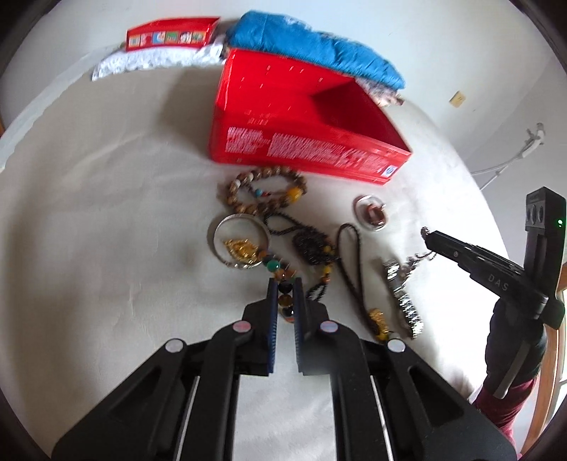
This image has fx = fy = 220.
Has the point at <327, 279> got more than 4.5 in of space between it and the camera? Reply YES or NO. -> YES
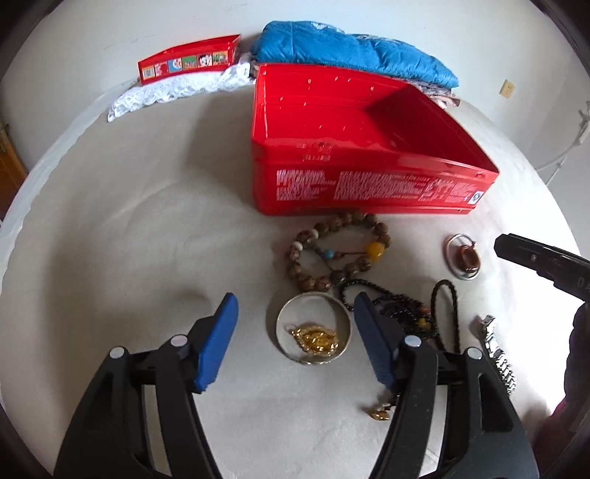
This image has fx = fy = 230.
Has the point at <274, 367> got more than 9 in of space between it and the camera? Reply YES or NO. -> NO
